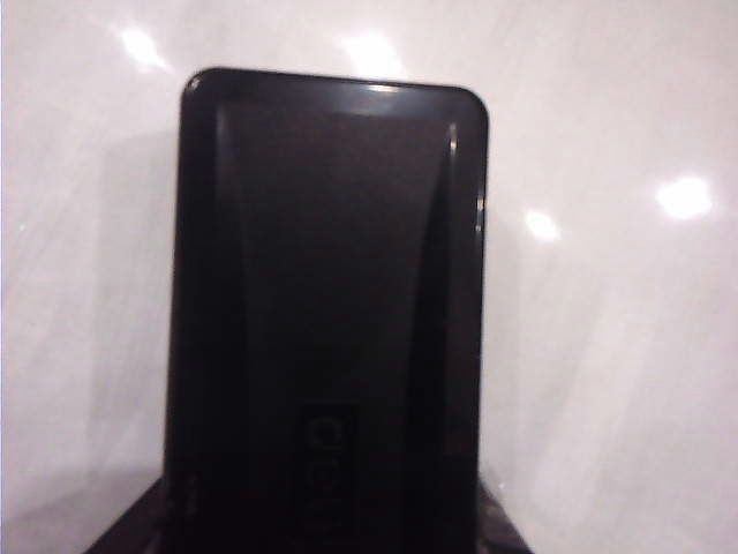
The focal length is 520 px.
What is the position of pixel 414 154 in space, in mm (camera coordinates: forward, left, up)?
(75, -6, 17)

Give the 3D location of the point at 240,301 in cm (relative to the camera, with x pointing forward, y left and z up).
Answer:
(7.5, 1.9, -0.4)

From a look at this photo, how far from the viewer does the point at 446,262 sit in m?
0.08

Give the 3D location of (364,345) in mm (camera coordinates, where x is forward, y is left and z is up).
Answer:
(76, 2, -10)

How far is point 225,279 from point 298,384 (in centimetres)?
1.8

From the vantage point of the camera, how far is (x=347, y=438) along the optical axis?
3.00 inches

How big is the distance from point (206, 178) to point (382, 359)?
0.116 ft

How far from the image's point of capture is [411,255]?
0.07 meters

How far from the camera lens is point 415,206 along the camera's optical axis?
0.07m

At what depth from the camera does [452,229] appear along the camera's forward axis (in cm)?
7.5

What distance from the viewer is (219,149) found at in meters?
0.07

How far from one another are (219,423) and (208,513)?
0.042 feet

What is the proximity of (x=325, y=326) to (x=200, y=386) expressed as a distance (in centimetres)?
1.9

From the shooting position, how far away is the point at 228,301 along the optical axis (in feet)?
0.24

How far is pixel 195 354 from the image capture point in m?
0.07

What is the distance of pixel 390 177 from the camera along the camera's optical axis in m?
0.07
